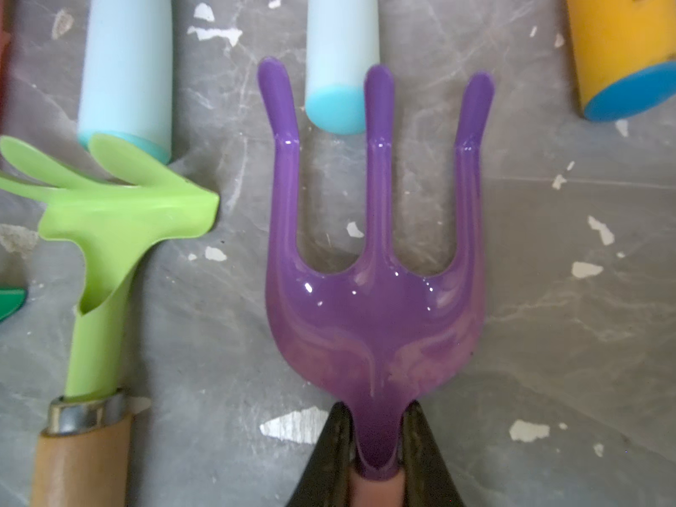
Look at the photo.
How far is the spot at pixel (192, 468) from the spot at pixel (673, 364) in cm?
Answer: 16.2 cm
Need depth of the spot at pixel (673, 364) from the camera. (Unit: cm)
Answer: 7.8 cm
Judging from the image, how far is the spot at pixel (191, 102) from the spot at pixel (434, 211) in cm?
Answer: 10.1 cm
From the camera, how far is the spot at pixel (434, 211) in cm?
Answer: 9.6 cm
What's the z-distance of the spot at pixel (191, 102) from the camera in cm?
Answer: 11.7 cm
